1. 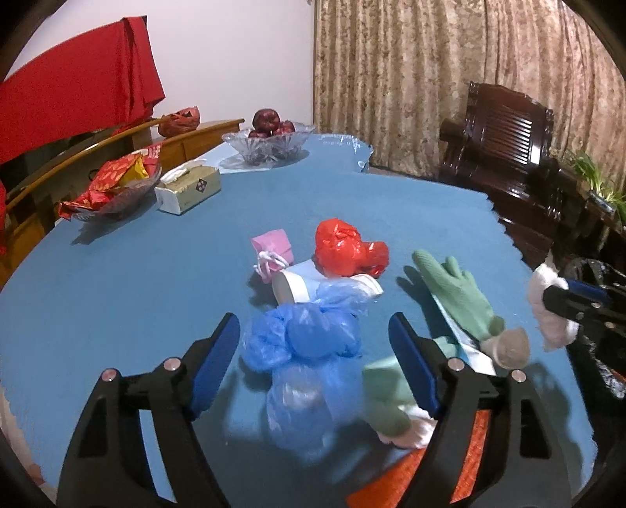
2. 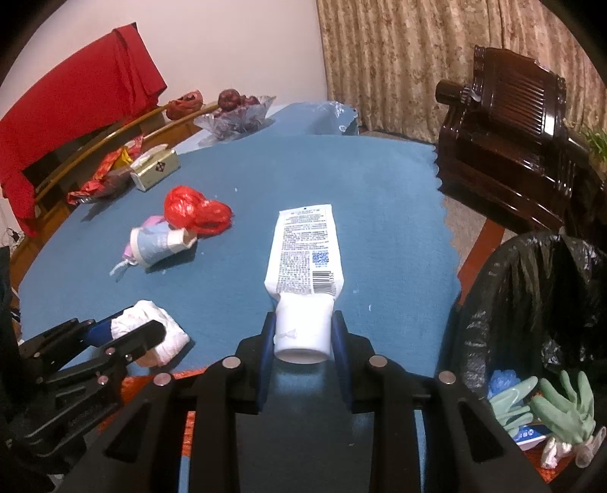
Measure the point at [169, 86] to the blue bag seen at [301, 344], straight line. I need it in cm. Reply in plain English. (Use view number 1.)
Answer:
Best guess: 176.6 centimeters.
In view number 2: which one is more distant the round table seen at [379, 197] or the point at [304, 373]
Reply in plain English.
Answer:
Farther: the round table seen at [379, 197]
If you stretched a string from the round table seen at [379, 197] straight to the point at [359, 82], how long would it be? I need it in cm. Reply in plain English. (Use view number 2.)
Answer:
That's roughly 223.7 centimeters.
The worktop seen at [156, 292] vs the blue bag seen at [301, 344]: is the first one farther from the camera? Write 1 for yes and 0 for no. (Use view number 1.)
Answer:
1
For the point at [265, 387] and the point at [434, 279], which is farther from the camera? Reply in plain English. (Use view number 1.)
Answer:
I think the point at [434, 279].
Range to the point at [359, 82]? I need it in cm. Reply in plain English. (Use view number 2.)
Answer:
It's 173.7 centimeters away.
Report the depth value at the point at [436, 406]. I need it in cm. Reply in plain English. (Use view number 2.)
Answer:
About 5.6 centimeters.
